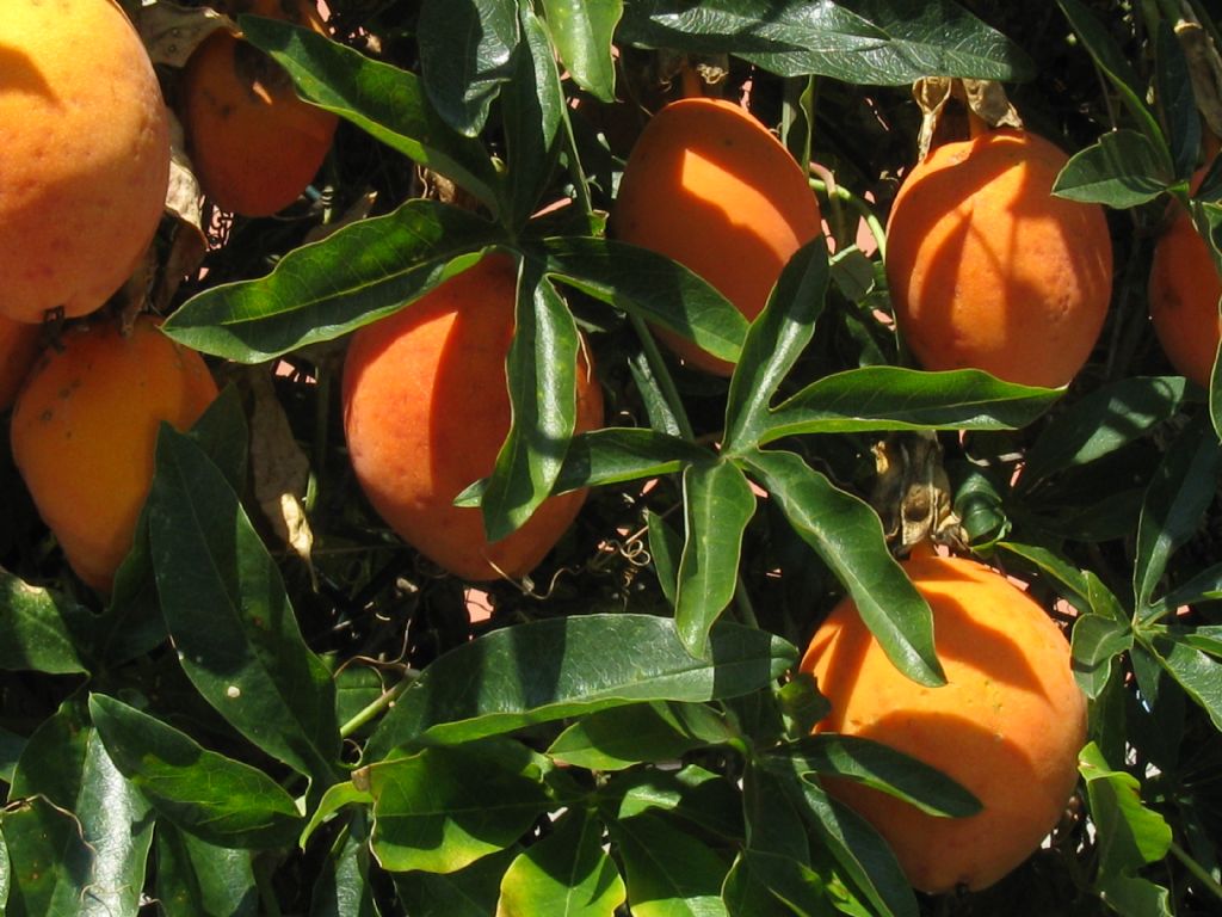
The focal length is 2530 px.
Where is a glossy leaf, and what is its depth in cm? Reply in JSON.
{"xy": [571, 676], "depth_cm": 40.4}
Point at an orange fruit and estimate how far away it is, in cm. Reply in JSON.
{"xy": [961, 722], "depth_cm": 42.6}
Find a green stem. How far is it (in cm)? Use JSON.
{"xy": [376, 707], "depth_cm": 43.6}
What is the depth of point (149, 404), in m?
0.43
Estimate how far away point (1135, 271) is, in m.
0.50
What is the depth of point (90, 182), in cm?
39.1
